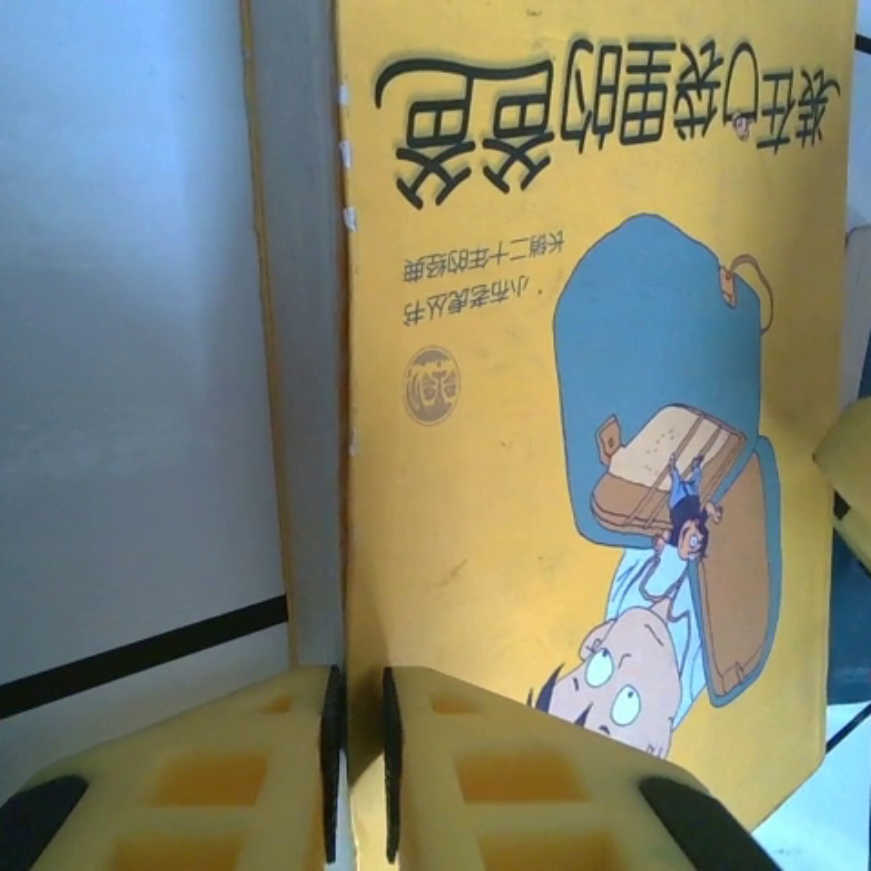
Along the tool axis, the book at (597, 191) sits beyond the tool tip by 35 mm.
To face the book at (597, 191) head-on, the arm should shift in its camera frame up.
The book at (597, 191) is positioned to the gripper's right.
